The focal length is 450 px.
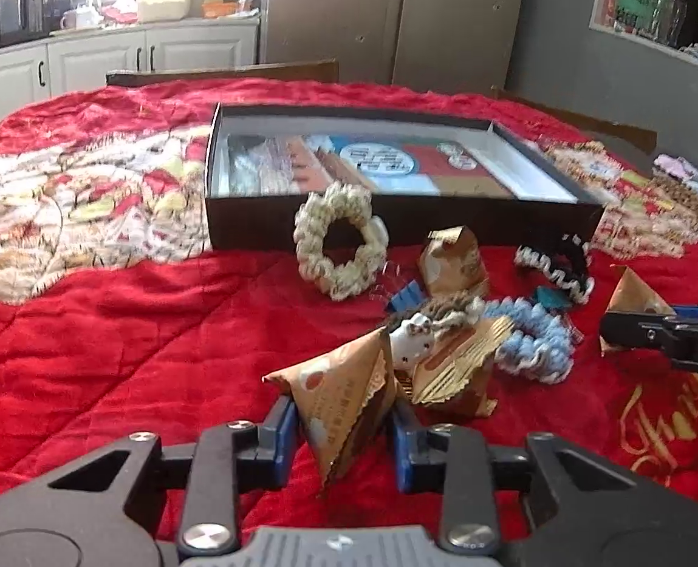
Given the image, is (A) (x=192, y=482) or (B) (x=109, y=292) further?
(B) (x=109, y=292)

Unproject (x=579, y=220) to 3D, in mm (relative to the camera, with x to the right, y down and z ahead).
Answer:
(193, -54, 342)

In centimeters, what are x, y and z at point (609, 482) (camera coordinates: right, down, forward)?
(5.2, 3.9, 7.3)

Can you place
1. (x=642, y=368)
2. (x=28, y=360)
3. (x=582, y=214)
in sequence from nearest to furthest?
(x=28, y=360) → (x=642, y=368) → (x=582, y=214)

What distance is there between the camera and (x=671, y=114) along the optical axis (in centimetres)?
93.1

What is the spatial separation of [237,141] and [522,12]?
158.0 cm

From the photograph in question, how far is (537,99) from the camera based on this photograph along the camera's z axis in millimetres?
1482

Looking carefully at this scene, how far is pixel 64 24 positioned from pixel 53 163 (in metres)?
1.73

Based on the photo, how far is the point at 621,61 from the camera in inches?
42.03

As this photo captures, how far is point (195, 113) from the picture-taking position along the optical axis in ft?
1.68

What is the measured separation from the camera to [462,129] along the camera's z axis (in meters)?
0.50

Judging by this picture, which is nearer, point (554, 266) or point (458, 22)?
point (554, 266)

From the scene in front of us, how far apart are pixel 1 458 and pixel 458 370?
0.21 meters

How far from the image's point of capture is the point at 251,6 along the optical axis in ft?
5.39

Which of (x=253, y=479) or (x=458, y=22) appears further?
(x=458, y=22)

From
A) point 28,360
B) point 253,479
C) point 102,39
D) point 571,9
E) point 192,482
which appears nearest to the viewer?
point 192,482

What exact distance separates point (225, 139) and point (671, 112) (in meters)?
1.16

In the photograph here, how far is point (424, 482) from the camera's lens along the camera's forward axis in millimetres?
94

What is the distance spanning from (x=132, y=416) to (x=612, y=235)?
421 millimetres

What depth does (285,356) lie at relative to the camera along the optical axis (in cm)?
22.1

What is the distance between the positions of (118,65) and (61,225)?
1.65 m

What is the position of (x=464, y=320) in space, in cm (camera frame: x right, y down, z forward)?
(4.8, 1.5, 18.3)

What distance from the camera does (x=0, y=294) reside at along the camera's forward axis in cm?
22.7
